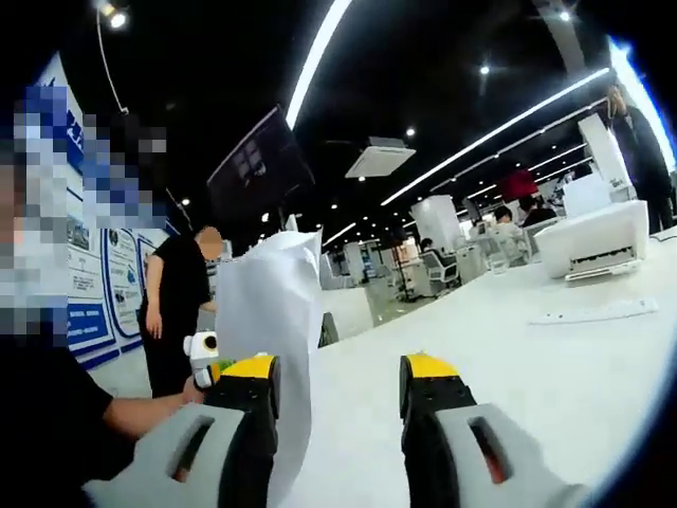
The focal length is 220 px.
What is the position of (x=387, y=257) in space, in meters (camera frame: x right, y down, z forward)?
(1.101, 0.003, 4.967)

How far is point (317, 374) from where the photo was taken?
0.408 meters

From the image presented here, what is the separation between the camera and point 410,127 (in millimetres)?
2711

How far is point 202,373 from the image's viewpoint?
208 millimetres

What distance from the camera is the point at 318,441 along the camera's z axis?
194 mm

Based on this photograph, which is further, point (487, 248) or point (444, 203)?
point (444, 203)

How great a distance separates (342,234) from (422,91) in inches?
140.61

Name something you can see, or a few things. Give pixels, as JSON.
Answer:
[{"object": "loose sheet", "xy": [270, 307]}, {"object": "box", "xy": [595, 239]}]

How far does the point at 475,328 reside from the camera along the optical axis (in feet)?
1.279

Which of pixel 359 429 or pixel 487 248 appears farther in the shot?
pixel 487 248

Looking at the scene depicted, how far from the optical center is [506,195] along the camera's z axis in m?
2.192

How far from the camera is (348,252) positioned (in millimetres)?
5097

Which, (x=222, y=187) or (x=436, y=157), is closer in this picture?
(x=222, y=187)

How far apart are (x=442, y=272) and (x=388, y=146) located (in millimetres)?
2088

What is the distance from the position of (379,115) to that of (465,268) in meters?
2.568

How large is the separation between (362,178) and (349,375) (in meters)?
4.042

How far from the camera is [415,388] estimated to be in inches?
2.88

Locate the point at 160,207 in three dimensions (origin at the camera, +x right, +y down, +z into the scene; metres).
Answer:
(-2.893, -0.804, 2.690)
